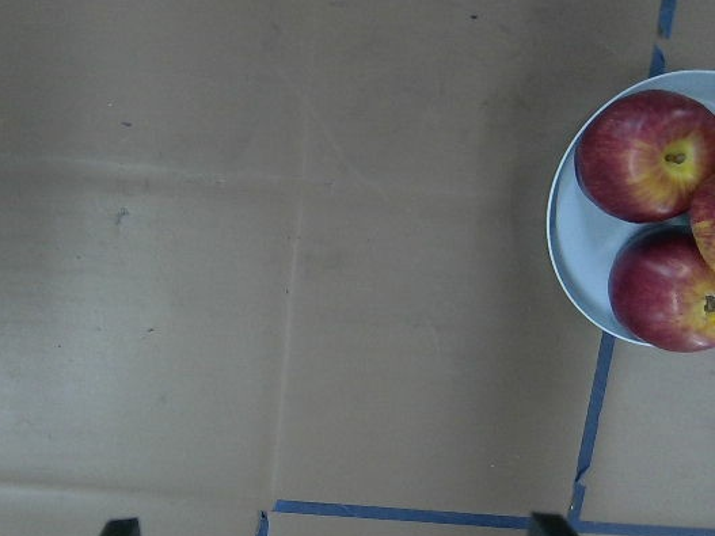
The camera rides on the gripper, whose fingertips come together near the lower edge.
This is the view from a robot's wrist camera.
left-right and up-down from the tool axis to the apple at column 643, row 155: right 193mm, then up 123mm
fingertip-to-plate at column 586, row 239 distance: 355mm
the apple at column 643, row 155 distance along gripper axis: 216mm
